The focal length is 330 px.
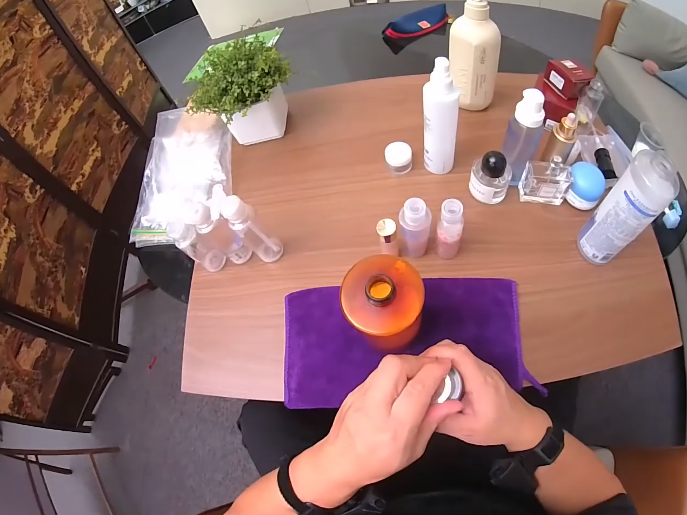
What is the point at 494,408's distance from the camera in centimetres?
26.4

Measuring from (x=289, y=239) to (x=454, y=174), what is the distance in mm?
260

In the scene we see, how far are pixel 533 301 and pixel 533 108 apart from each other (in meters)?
0.24

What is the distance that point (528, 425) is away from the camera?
260mm

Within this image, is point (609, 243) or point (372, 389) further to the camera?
point (609, 243)

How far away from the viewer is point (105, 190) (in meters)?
1.10

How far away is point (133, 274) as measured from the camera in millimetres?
1192

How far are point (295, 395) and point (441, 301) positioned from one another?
8.32 inches

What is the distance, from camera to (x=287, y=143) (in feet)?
1.85

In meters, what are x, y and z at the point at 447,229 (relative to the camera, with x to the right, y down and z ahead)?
(0.114, -0.031, 0.351)

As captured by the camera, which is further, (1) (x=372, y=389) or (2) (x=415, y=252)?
(2) (x=415, y=252)

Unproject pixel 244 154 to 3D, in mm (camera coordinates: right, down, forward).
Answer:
(-186, -190, 576)

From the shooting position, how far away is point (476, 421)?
27.1 cm

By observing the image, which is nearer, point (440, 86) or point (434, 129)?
point (440, 86)

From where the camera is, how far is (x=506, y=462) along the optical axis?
26.3 centimetres

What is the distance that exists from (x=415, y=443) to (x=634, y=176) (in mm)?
331

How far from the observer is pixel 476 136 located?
50.3 centimetres

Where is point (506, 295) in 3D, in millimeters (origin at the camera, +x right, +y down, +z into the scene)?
(199, 47, 371)

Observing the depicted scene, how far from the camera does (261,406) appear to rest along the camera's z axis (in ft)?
1.60

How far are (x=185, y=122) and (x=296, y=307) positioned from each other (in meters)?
0.45

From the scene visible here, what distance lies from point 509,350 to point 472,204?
0.21 meters
